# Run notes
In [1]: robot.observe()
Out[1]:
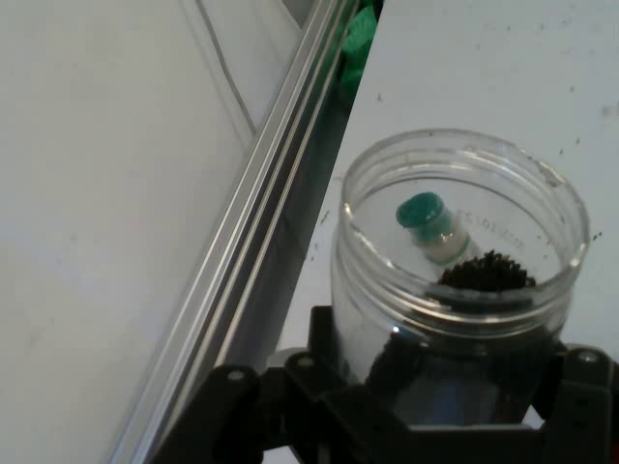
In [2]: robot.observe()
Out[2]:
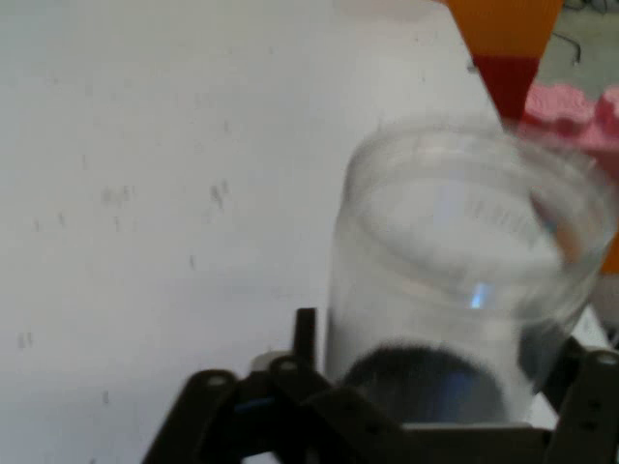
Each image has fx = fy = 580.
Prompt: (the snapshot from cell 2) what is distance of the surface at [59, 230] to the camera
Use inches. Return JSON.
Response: {"value_in": 15.2}

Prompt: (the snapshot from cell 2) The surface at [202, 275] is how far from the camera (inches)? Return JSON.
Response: {"value_in": 14.2}

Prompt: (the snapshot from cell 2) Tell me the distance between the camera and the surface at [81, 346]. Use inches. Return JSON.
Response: {"value_in": 12.5}

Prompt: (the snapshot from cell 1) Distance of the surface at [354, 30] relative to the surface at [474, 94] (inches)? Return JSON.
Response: {"value_in": 17.6}

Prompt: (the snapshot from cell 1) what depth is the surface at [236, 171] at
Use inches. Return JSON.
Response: {"value_in": 33.5}

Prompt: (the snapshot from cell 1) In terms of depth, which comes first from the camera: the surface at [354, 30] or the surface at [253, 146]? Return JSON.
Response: {"value": "surface at [253, 146]"}

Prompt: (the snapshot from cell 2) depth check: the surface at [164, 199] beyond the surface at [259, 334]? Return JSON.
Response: {"value": true}

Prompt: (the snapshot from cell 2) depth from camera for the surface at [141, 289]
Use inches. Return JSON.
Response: {"value_in": 13.8}

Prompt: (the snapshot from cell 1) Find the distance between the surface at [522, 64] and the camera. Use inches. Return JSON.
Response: {"value_in": 23.7}

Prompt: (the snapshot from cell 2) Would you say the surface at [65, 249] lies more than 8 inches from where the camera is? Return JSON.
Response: {"value": true}

